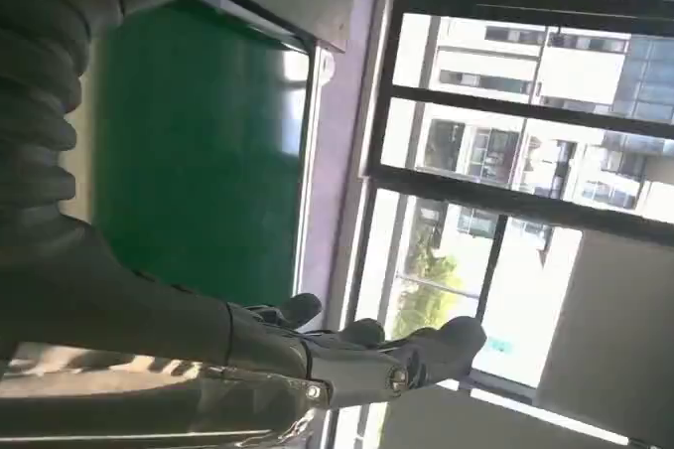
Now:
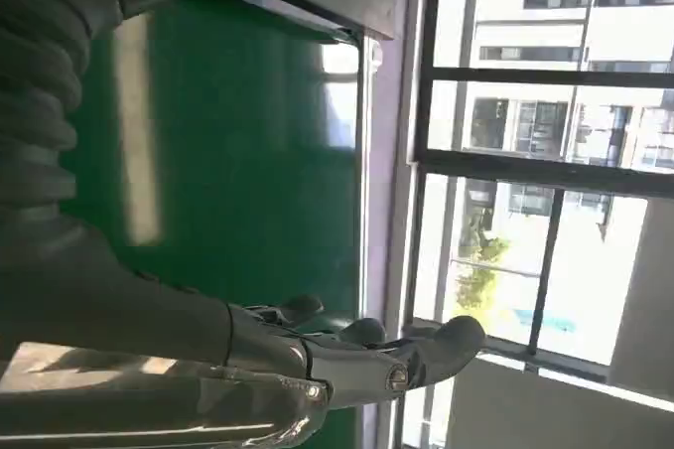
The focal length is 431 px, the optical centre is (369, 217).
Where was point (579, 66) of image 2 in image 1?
[530, 99]
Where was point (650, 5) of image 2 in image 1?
[597, 51]
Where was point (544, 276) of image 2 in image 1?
[483, 297]
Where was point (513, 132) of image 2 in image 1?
[467, 156]
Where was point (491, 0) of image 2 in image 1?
[454, 27]
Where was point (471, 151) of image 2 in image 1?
[423, 170]
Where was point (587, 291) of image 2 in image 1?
[523, 315]
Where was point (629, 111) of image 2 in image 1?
[574, 147]
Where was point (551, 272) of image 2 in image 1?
[489, 294]
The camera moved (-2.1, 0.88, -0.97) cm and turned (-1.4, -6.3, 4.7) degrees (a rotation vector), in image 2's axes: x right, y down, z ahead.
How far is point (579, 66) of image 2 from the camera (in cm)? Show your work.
In image 1: (530, 99)
Lens distortion: small
With the camera's turn undone = (530, 99) rotated by (1.4, 6.3, -4.7) degrees = (577, 66)
Parallax in x = 577 - 579 = -2 px, too small to triangulate
Depth by eye ≈ 249.9 cm
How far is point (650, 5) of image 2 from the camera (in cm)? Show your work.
In image 1: (597, 51)
Lens distortion: small
With the camera's turn undone = (597, 51) rotated by (1.4, 6.3, -4.7) degrees = (648, 6)
Parallax in x = 648 - 650 = -2 px, too small to triangulate
Depth by eye ≈ 228.2 cm
